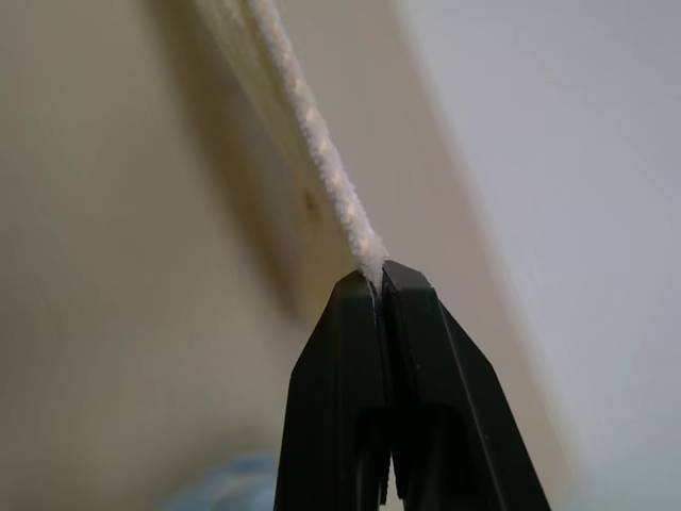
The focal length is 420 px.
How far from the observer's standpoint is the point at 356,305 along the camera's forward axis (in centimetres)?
7.2

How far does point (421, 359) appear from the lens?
0.210 feet

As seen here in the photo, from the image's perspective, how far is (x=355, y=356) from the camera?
2.55 inches

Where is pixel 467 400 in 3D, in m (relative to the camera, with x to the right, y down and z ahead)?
(0.019, 0.021, 0.060)

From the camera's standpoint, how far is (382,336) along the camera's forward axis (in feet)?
0.247

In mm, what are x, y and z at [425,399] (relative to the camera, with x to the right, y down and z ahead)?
(13, 21, 60)

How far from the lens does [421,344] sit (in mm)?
66

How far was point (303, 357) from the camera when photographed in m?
0.066

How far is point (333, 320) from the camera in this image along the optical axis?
0.070m

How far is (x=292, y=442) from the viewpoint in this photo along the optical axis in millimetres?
57

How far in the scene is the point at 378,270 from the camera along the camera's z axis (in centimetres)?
8.4
